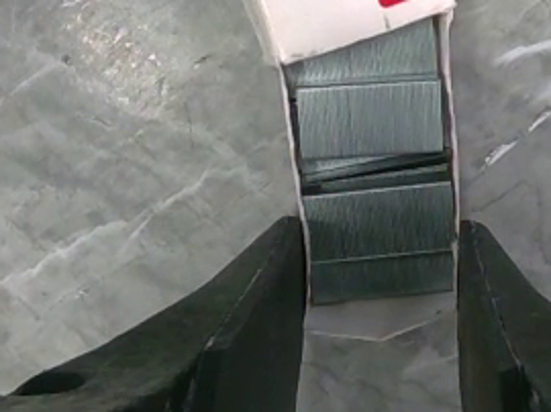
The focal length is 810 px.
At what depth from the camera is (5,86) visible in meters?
0.154

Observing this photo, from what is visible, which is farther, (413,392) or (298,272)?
(413,392)

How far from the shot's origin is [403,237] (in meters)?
0.139

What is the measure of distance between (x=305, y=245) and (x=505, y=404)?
74mm

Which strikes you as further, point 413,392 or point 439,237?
point 413,392

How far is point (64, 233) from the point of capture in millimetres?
160

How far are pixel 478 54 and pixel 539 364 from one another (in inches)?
2.94

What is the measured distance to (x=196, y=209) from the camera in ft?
0.510

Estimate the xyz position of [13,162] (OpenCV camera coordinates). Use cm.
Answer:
(-4.8, -0.9, 15.8)

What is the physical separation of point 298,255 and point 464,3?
0.054 m

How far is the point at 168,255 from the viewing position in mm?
159

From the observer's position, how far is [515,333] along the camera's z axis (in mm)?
91

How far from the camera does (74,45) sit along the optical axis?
0.150m

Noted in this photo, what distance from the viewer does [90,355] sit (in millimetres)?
93

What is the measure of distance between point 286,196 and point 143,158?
0.089ft

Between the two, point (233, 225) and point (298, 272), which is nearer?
point (298, 272)

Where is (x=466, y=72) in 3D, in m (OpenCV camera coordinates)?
(0.035, -0.024, 0.142)

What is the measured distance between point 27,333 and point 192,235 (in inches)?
1.51

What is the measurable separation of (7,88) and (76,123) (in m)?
0.014

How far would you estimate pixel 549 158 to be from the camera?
14.4 cm

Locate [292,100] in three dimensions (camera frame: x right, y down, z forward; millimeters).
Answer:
(3, -17, 134)
